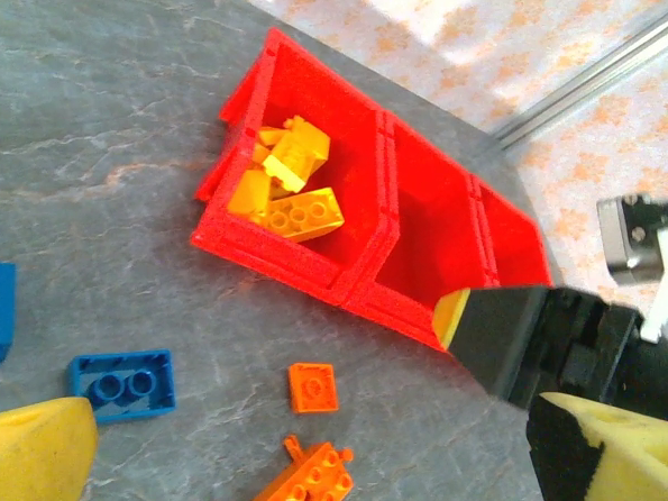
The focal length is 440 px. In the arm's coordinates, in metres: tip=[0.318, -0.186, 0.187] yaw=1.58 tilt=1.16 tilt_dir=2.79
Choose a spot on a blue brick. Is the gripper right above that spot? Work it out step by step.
Blue brick: at (127, 385)
Spot straight below the gripper: (86, 487)
Error right in the image ≈ 0.002 m
Error up in the image ≈ 0.044 m
Image right, in the arm's axes = (cos(yaw), sin(yaw)) = (cos(1.58), sin(1.58)) = (-0.009, 1.000)
Image up, in the arm's axes = (-sin(yaw), cos(yaw)) = (-1.000, -0.009)
Move = error right * image right + error up * image up = 0.002 * (-0.009, 1.000) + 0.044 * (-1.000, -0.009) = (-0.044, 0.002) m
Goal = tip + move = (0.318, -0.186) + (-0.044, 0.002) = (0.274, -0.184) m
Distance to move = sqrt((-0.044)^2 + 0.002^2) = 0.044 m
Lined up (within 0.02 m)? 0.044 >= 0.02, so no
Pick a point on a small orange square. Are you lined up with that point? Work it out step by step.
Small orange square: at (312, 383)
Spot straight below the gripper: (86, 487)
Error right in the image ≈ 0.128 m
Error up in the image ≈ 0.072 m
Image right, in the arm's axes = (cos(yaw), sin(yaw)) = (cos(1.58), sin(1.58)) = (-0.009, 1.000)
Image up, in the arm's axes = (-sin(yaw), cos(yaw)) = (-1.000, -0.009)
Move = error right * image right + error up * image up = 0.128 * (-0.009, 1.000) + 0.072 * (-1.000, -0.009) = (-0.073, 0.127) m
Goal = tip + move = (0.318, -0.186) + (-0.073, 0.127) = (0.245, -0.059) m
Distance to move = sqrt((-0.073)^2 + 0.127^2) = 0.146 m
Lined up (within 0.02 m)? 0.146 >= 0.02, so no
